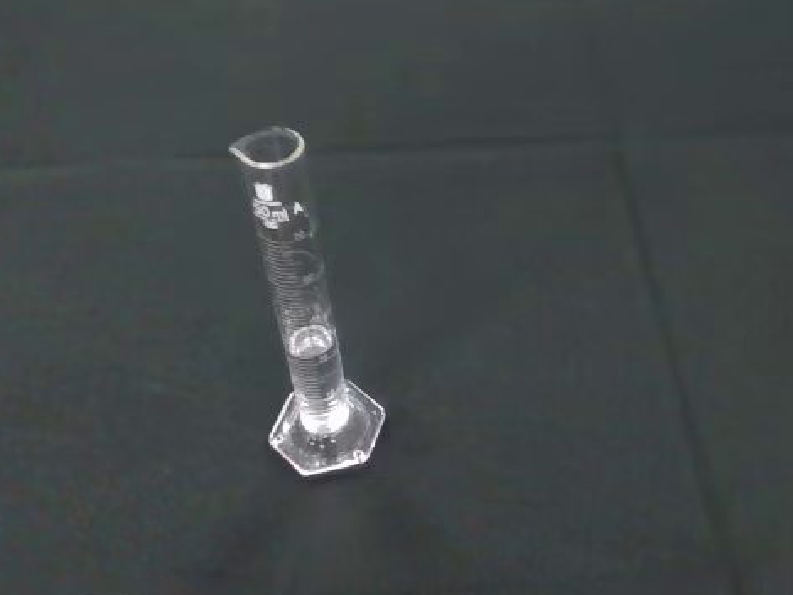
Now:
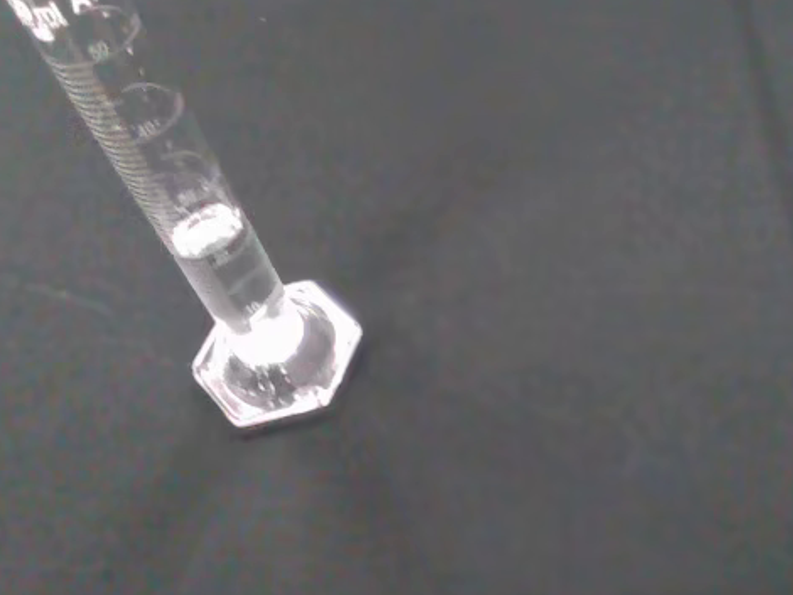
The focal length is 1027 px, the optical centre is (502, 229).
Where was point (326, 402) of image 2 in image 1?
[364, 459]
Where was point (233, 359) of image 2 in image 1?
[299, 432]
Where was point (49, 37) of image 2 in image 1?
[274, 227]
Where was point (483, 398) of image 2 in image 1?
[470, 460]
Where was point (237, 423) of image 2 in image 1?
[303, 474]
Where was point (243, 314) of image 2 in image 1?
[323, 397]
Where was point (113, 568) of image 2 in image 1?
[225, 568]
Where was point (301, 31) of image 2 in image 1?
[317, 200]
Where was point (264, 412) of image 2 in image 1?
[322, 466]
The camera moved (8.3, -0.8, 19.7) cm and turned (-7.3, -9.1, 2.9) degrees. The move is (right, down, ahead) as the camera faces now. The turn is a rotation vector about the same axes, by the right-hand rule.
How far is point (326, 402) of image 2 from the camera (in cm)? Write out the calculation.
Same point in image 1: (364, 459)
Lens distortion: small
With the camera's turn undone = (364, 459) rotated by (7.3, 9.1, -2.9) degrees = (537, 326)
Shift in x = 537 - 326 = 211 px
Pixels from centre = 537 - 502 = 35 px
Depth = (focal length · move right - pixels from centre · move ahead) / shift = (1027 · 8.3 - 35 · 19.7) / 211 = (8524.1 - 689.5) / 211 = 7834.6 / 211 = 37.1 cm
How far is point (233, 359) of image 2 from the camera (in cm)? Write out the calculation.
Same point in image 1: (299, 432)
Lens distortion: small
With the camera's turn undone = (299, 432) rotated by (7.3, 9.1, -2.9) degrees = (474, 302)
Shift in x = 474 - 233 = 241 px
Pixels from centre = 474 - 502 = -28 px
Depth = (focal length · move right - pixels from centre · move ahead) / shift = (1027 · 8.3 - (-28) · 19.7) / 241 = (8524.1 - (-551.6)) / 241 = 9075.7 / 241 = 37.7 cm
